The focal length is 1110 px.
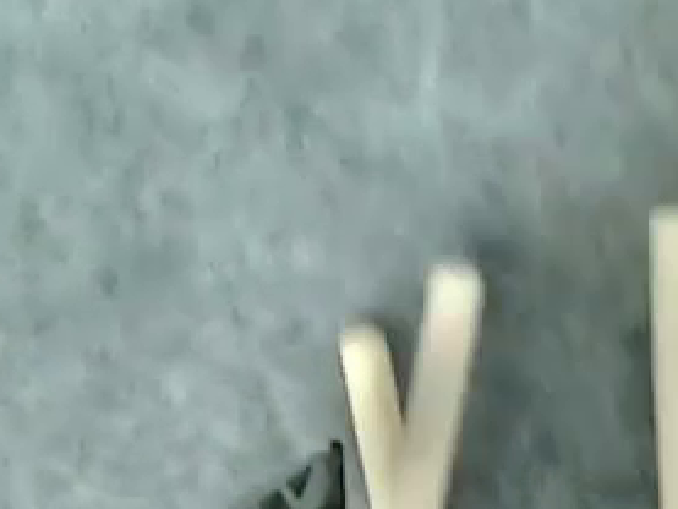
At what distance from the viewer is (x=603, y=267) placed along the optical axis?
0.137 metres

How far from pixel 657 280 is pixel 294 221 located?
0.149 feet

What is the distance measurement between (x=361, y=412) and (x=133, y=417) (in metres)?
0.028

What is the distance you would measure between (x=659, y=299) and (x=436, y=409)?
1.23 inches

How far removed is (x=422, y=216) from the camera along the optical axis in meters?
0.136

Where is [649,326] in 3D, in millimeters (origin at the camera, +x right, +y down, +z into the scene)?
(39, 9, 137)

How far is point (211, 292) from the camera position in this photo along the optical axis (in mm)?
138

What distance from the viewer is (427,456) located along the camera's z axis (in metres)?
0.140

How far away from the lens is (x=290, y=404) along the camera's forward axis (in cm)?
14.0

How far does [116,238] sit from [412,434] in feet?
0.143

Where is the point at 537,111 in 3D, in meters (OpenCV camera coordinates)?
(0.024, -0.017, 0.134)

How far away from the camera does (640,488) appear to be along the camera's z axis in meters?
0.140

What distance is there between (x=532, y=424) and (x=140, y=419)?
0.162ft

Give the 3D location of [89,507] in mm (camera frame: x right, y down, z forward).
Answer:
(-31, 32, 142)

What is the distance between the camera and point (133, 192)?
13.7 cm

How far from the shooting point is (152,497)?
14.2cm

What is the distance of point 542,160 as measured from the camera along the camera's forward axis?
0.443 feet
